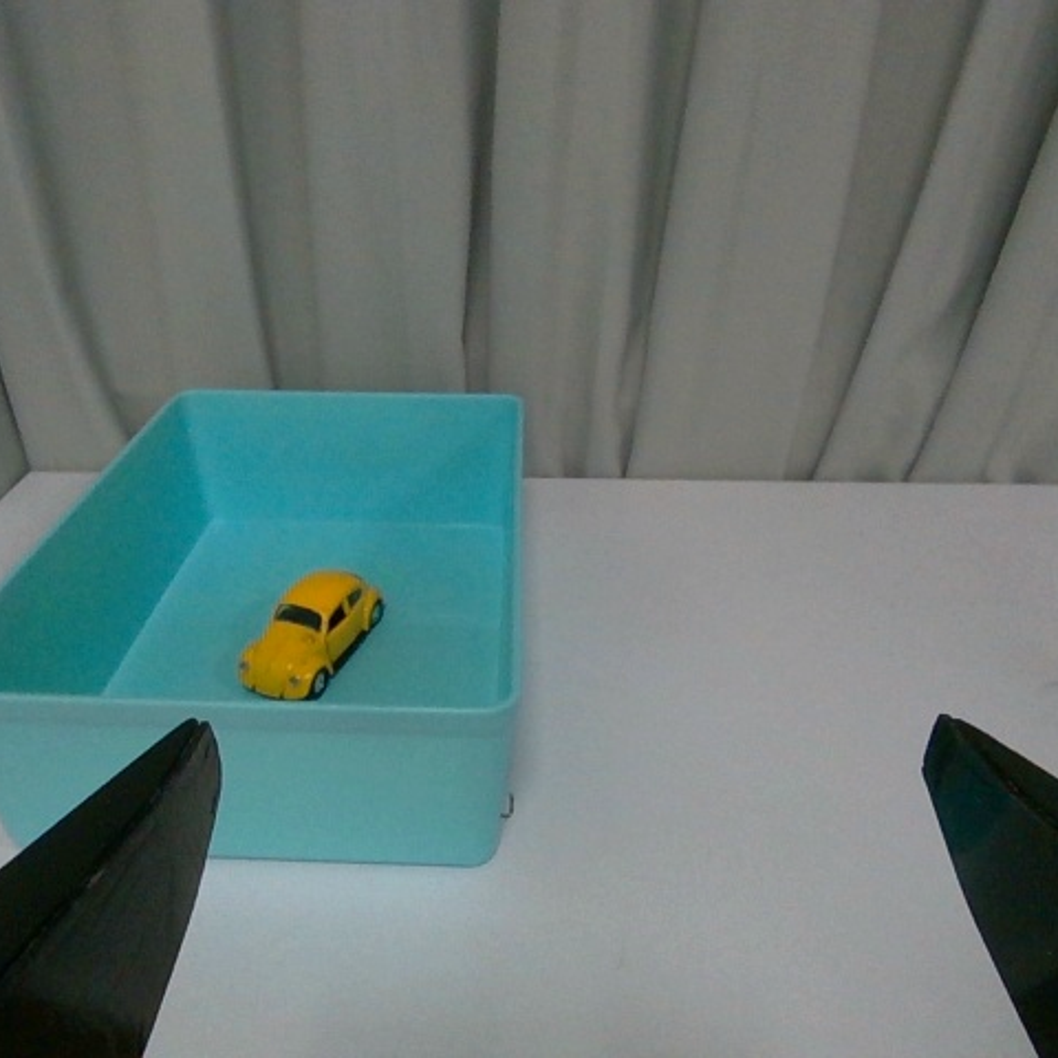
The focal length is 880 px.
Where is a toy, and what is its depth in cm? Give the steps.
Location: (331, 607)
Endpoints: (276, 611), (342, 663)
Apparent size = √((342 − 276)² + (663 − 611)²) = 84 px
Actual size ≈ 4.6 cm
Distance from the camera = focal length × actual size / apparent size = 880 × 4.6 / 84 = 48.2 cm
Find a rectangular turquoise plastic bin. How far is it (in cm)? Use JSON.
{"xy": [115, 633], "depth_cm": 49.0}
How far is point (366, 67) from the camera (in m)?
0.527
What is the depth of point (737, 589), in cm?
60.4
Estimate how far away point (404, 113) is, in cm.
54.0
